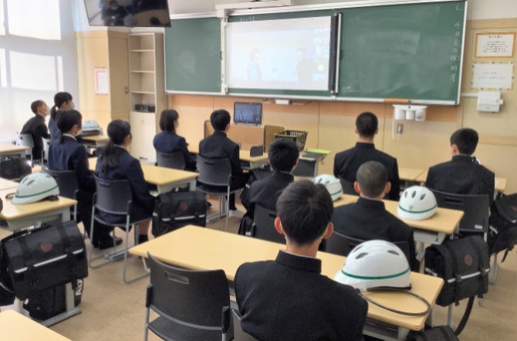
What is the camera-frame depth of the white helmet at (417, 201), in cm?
288.7
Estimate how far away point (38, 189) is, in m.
3.168
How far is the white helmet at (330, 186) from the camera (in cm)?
325.0
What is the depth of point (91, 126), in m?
6.422
